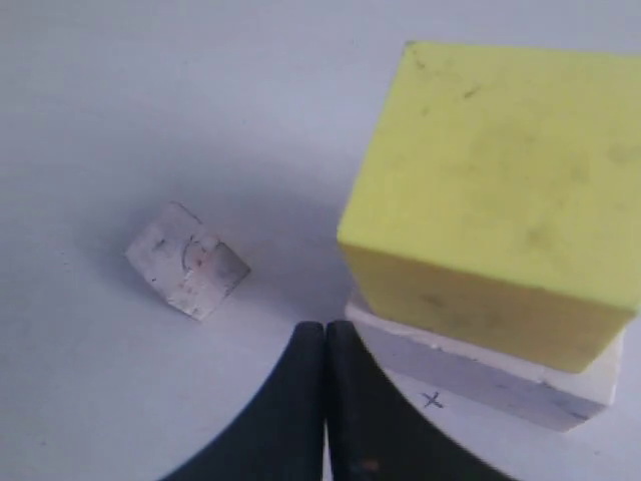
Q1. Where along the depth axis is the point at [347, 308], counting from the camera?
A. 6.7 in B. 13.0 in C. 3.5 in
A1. A

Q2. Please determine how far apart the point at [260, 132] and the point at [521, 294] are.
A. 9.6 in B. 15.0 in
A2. A

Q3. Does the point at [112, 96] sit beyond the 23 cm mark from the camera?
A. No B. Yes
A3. B

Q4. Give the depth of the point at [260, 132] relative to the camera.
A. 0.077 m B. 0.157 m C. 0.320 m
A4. C

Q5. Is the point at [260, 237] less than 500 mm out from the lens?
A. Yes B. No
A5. A

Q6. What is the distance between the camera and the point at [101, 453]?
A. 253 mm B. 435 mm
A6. A

